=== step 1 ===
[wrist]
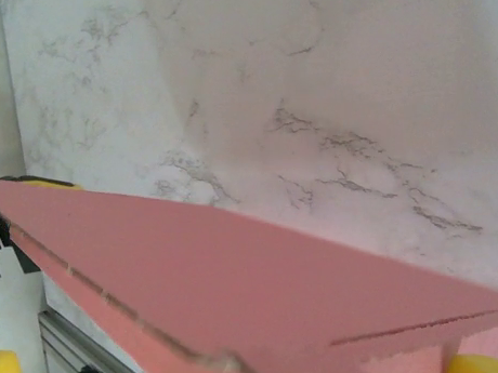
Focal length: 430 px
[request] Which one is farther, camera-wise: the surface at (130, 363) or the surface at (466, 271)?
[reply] Of the surface at (130, 363) and the surface at (466, 271), the camera is farther from the surface at (130, 363).
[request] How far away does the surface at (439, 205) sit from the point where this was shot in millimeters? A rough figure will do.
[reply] The depth of the surface at (439, 205) is 191 mm.
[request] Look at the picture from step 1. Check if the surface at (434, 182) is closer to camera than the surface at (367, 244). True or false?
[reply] true
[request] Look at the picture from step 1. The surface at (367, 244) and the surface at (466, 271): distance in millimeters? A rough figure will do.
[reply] The surface at (466, 271) lies at a distance from the surface at (367, 244) of about 49 mm.
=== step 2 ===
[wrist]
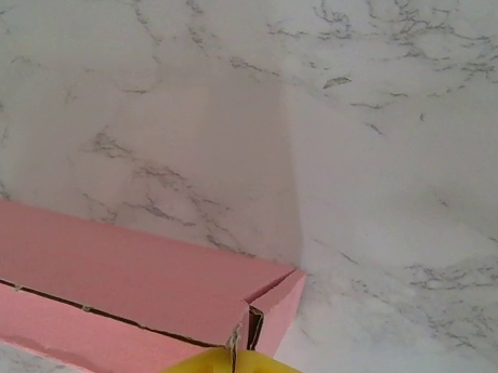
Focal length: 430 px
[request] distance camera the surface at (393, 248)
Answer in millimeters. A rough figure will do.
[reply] The surface at (393, 248) lies at roughly 219 mm from the camera.
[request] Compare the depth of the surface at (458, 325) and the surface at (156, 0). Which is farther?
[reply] Between the surface at (156, 0) and the surface at (458, 325), the one that lies farther from the camera is the surface at (156, 0).
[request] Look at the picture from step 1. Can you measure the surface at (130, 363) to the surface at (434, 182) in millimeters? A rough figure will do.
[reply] In the real scene, the surface at (130, 363) and the surface at (434, 182) are separated by 404 mm, point to point.
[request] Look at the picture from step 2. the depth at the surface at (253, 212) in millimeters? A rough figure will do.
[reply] In camera coordinates, the surface at (253, 212) has a depth of 237 mm.
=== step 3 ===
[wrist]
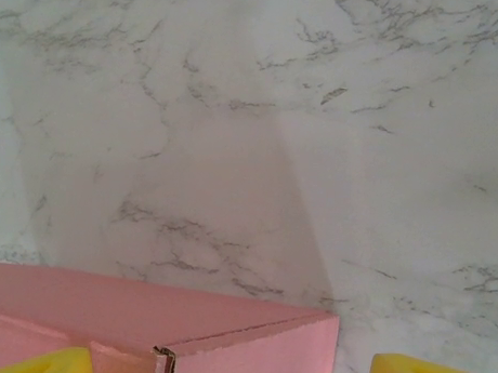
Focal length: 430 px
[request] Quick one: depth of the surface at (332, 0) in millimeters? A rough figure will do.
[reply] Seen from the camera, the surface at (332, 0) lies at a depth of 246 mm.
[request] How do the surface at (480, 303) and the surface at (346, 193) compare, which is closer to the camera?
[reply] When the surface at (480, 303) and the surface at (346, 193) are compared by distance to the camera, the closer is the surface at (480, 303).
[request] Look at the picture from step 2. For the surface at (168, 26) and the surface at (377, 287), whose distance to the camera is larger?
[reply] Between the surface at (377, 287) and the surface at (168, 26), the one that lies farther from the camera is the surface at (168, 26).
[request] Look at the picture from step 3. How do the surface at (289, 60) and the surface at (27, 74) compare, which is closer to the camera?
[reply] Comparing the surface at (289, 60) with the surface at (27, 74), the nearer to the camera is the surface at (289, 60).
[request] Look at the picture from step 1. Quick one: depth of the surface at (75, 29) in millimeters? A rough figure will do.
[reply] Measured from the camera, the surface at (75, 29) is 445 mm away.
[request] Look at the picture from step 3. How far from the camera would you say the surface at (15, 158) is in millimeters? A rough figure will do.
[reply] The surface at (15, 158) appears at a camera distance of 341 mm.
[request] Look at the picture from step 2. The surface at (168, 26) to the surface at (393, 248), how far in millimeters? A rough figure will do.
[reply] Measured point to point, the surface at (168, 26) and the surface at (393, 248) are 187 mm apart.
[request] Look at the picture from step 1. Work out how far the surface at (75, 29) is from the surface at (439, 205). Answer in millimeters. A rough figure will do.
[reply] Between the surface at (75, 29) and the surface at (439, 205), the distance is 406 mm.
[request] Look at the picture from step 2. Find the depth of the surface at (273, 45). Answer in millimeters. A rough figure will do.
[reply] The surface at (273, 45) sits 251 mm from the camera.
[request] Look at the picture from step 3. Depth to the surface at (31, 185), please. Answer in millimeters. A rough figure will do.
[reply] Seen from the camera, the surface at (31, 185) lies at a depth of 323 mm.
